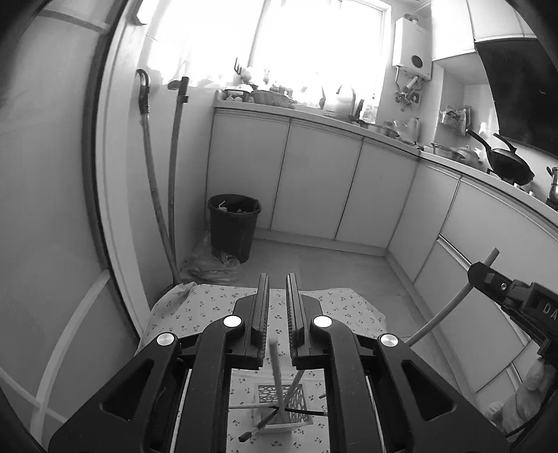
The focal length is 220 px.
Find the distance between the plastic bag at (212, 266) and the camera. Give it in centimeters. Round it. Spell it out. Ninety-five centimetres.
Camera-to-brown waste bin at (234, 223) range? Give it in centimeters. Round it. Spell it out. Ninety-three centimetres.
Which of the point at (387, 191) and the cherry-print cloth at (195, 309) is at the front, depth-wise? The cherry-print cloth at (195, 309).
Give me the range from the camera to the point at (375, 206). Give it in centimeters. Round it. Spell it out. One hundred twenty centimetres.
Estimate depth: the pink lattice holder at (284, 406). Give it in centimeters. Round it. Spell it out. Twenty-three centimetres.
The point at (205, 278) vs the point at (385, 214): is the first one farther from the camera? No.
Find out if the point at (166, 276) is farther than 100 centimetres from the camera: No.
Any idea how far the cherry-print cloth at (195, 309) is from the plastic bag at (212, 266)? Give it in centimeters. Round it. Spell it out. Forty-nine centimetres.
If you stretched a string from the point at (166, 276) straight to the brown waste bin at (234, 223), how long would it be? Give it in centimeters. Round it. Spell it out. Thirty-seven centimetres.
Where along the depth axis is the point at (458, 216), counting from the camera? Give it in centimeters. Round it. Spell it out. Seventy-three centimetres.
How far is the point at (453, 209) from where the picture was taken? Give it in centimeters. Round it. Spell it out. Seventy-seven centimetres.
